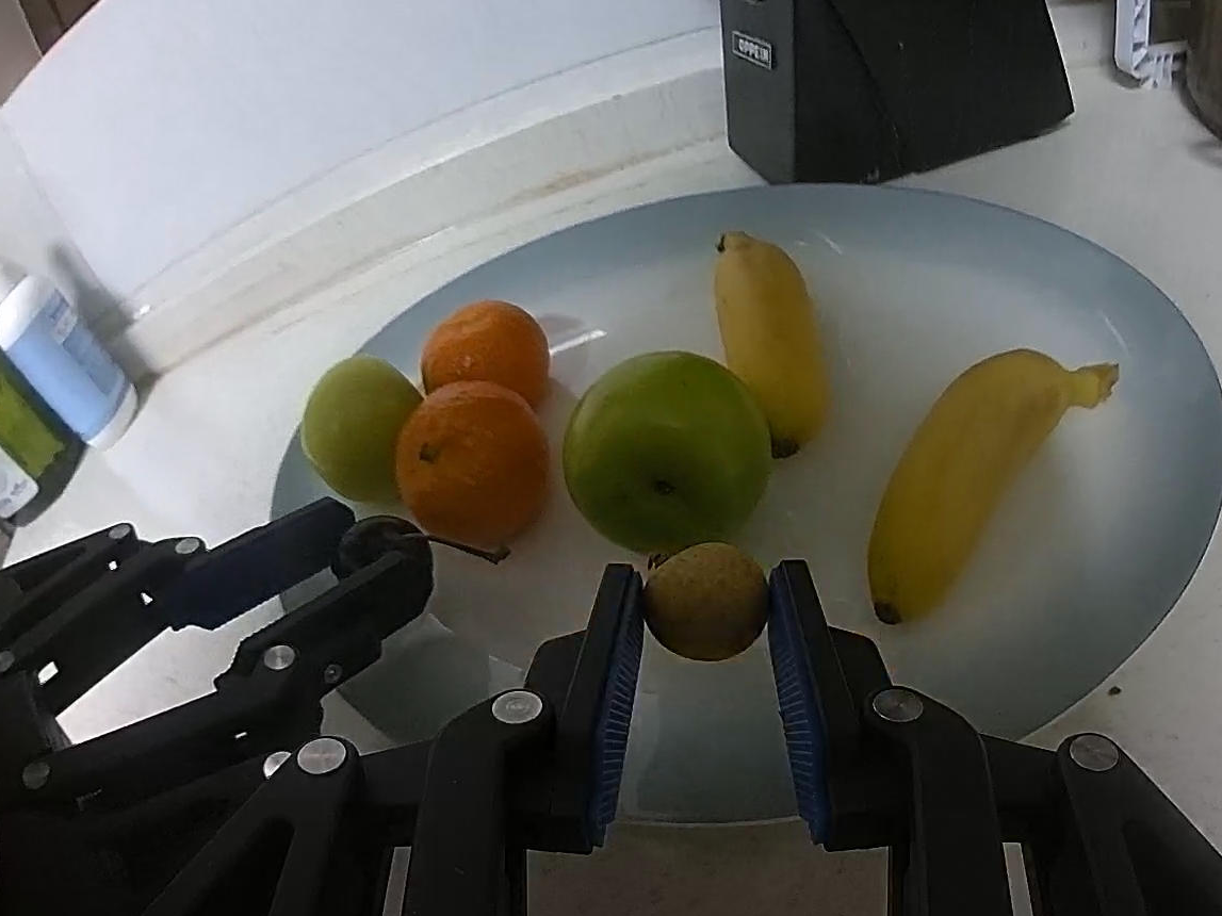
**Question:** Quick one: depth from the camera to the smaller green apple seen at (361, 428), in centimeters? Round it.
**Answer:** roughly 18 cm

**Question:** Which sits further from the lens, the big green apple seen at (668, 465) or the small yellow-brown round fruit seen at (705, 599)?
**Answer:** the big green apple

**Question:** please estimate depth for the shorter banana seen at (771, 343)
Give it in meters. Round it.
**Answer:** roughly 0.19 m

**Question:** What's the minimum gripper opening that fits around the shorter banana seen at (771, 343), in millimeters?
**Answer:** roughly 30 mm

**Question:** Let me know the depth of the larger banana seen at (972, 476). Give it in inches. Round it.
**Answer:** roughly 6 in

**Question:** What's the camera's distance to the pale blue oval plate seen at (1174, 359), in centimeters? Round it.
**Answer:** roughly 16 cm

